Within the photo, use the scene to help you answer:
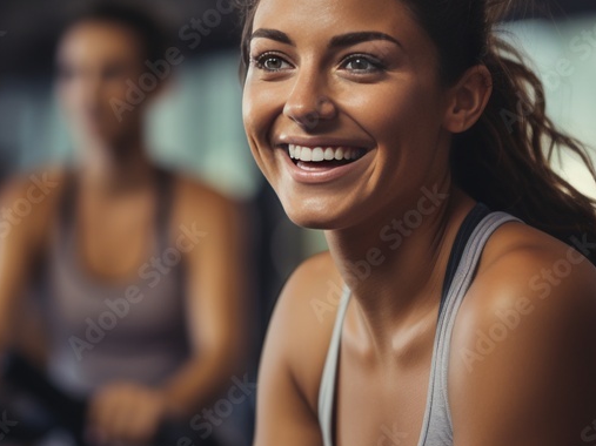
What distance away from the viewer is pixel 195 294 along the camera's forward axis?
2.26m

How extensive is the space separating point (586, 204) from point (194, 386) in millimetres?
995

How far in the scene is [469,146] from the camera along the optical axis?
1.23 m

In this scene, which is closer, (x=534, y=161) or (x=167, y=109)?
(x=534, y=161)

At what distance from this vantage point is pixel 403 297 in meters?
1.16

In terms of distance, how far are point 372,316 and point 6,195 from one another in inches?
55.8

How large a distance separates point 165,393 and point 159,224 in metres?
0.47

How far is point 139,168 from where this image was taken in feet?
8.06

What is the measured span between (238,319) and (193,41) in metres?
5.60

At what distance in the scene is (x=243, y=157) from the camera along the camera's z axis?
7.91 meters

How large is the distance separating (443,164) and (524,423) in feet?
0.92

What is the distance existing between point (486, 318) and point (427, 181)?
0.53 ft

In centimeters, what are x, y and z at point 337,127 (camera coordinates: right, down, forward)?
(4, -9, 105)

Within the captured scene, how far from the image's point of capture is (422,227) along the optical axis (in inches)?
44.6

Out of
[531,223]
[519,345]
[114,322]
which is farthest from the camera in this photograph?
[114,322]

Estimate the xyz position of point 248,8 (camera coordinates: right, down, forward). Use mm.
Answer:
(-52, -227, 1237)

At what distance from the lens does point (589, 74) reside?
6.51 meters

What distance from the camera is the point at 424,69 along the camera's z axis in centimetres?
106

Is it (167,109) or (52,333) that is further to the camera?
(167,109)

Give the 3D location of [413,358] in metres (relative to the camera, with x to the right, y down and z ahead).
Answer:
(0.11, 0.13, 1.13)

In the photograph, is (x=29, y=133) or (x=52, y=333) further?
(x=29, y=133)

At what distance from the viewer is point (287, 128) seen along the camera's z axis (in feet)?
3.53

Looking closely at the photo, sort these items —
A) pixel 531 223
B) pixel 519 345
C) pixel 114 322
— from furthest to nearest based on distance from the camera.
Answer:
pixel 114 322, pixel 531 223, pixel 519 345
